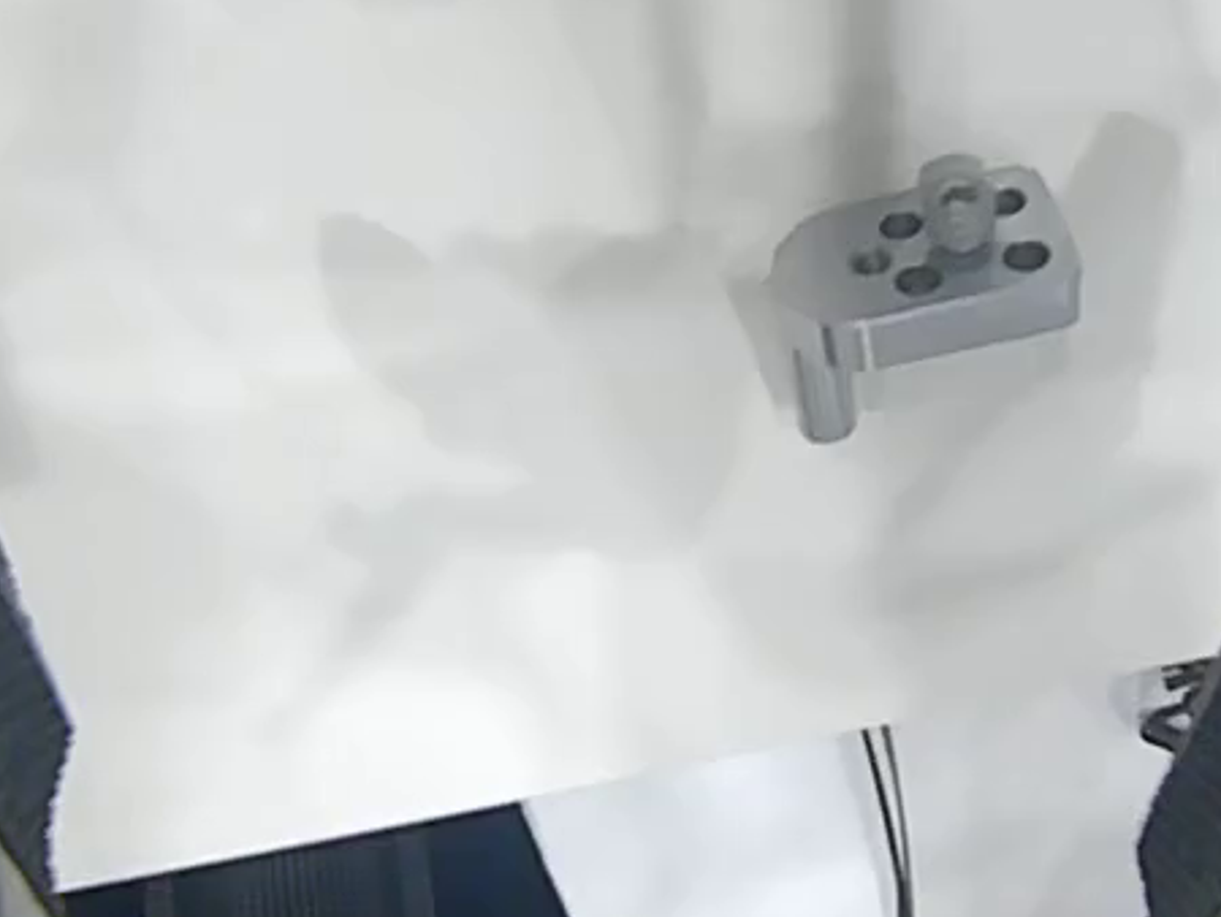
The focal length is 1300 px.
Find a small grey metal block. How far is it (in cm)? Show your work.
Position in the image: (964, 259)
Edge pixels: (791, 345), (1059, 213)
Size in the image = sqrt((1059 - 791)^2 + (345 - 213)^2) = 299 px
Physical size ≈ 4.3 cm
Distance from the camera = focal length * physical size / size in the image = 1300 * 4.3 / 299 = 18.7 cm
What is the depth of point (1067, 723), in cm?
100.6
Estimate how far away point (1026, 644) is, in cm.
24.1
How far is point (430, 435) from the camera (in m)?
0.219
